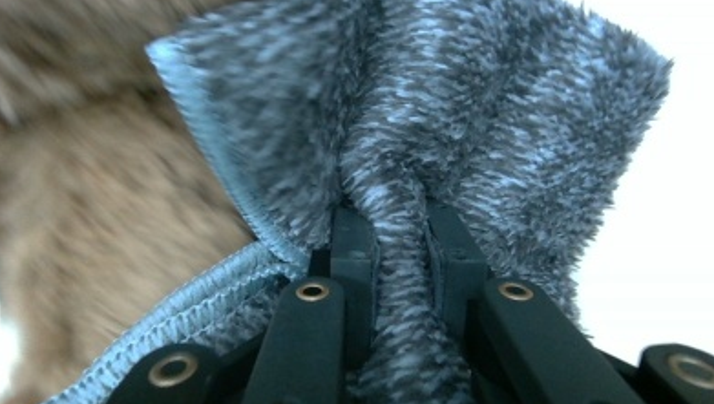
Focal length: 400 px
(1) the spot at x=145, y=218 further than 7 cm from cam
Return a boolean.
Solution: true
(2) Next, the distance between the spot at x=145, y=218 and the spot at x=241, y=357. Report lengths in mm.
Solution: 54 mm
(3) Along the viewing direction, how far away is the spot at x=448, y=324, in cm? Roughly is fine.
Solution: 8 cm
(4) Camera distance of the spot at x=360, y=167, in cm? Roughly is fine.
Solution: 9 cm
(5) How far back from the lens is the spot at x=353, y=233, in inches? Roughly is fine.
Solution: 3 in
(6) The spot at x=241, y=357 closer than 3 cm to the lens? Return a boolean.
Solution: false
